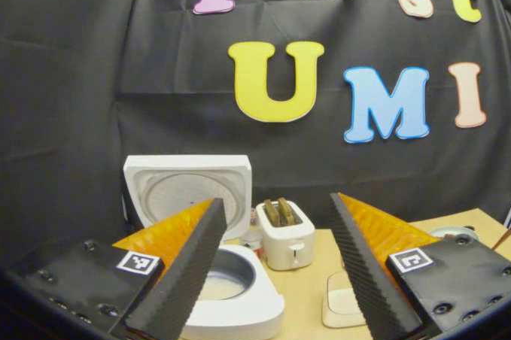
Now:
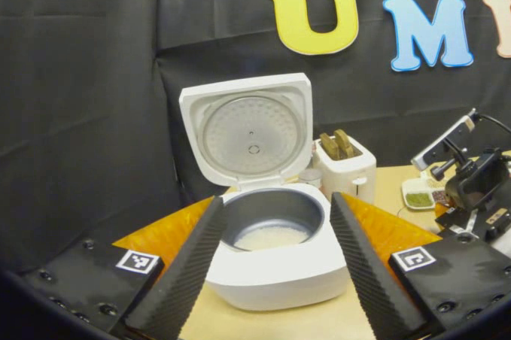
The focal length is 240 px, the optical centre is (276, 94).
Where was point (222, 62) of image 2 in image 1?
[177, 115]
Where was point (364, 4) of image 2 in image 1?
[325, 73]
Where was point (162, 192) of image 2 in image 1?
[109, 232]
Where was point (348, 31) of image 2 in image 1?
[304, 101]
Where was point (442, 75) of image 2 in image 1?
[395, 146]
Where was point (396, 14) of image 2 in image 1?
[355, 86]
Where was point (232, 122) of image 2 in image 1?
[172, 193]
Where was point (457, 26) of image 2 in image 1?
[417, 98]
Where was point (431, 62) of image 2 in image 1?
[385, 134]
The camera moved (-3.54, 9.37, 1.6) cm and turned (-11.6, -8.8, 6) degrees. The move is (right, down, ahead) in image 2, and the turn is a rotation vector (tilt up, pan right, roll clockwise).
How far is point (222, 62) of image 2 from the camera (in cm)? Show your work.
Match in image 1: (177, 115)
Lens distortion: too large to triangulate
Depth by eye ≈ 97.5 cm
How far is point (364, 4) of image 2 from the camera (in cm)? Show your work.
Match in image 1: (325, 73)
Lens distortion: too large to triangulate
Depth by eye ≈ 81.7 cm
